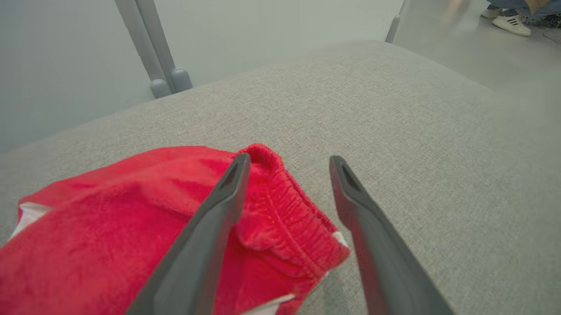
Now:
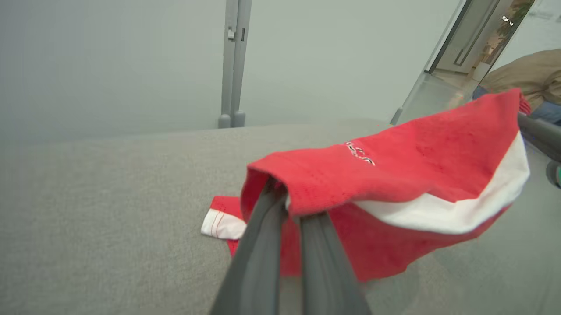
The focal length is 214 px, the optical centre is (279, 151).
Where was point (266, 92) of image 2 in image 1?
[205, 30]
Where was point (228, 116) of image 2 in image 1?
[162, 81]
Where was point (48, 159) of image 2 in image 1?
out of view
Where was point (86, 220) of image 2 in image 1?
out of view
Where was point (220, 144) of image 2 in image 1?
[90, 149]
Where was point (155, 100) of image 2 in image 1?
[48, 87]
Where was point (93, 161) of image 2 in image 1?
out of view
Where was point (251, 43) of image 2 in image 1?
out of view
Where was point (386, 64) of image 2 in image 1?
out of view
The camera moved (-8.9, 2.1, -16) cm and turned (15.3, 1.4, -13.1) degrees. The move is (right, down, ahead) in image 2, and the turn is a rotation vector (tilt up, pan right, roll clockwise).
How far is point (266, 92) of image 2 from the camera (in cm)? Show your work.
Match in image 1: (205, 30)
Lens distortion: small
Corrected for the turn = (205, 30) rotated by (-15.3, -1.4, 13.1) degrees = (228, 84)
Disparity in x = 228 − 266 = -38 px
Pixels from centre = 228 − 279 = -51 px
Depth = (focal length × move right − pixels from centre × move ahead) ÷ disparity = (214 × (-8.9) − (-51) × (-16)) ÷ (-38) = (-1904.6 − 816) ÷ (-38) = -2720.6 ÷ (-38) = 71.6 cm
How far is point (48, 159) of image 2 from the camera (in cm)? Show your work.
Match in image 1: out of view, so can't triangulate
Estimated depth ≈ 25.6 cm
